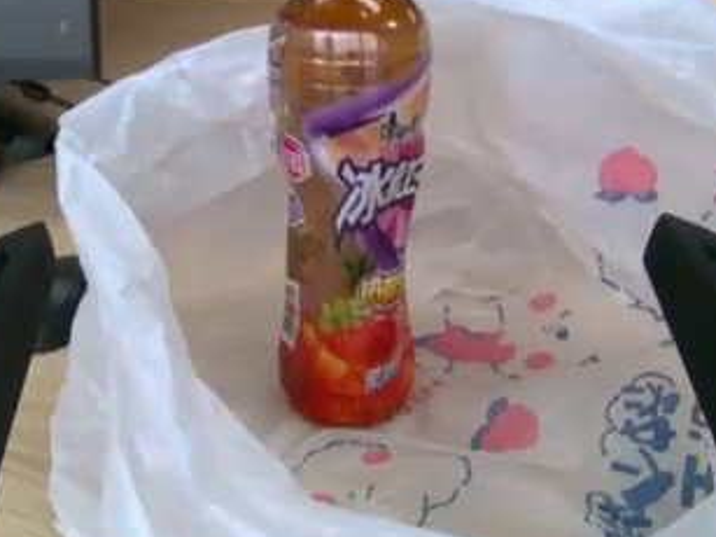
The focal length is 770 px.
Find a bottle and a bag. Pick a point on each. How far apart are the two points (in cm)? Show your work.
Bottle: pixel (346, 50), depth ≈ 28.4 cm
Bag: pixel (514, 528), depth ≈ 29.8 cm
Difference across the image ≈ 19.4 cm
Depth difference = 29.8 - 28.4 = 1.4 cm
Total distance = √(difference across the image² + depth difference²) = √(19.4² + 1.4²) = 19.5 cm
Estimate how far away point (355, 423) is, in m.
0.356
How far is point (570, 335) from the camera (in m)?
0.406
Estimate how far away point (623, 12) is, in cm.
31.9
